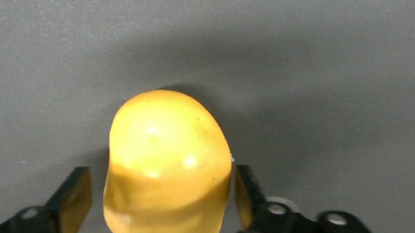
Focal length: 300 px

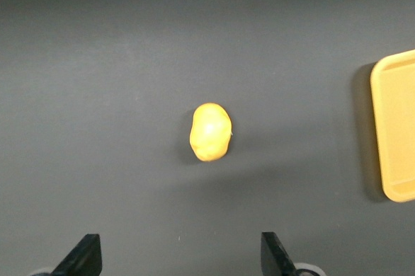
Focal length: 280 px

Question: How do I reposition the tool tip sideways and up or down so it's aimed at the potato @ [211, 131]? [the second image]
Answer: Jog 2.9 cm right and 6.4 cm up.

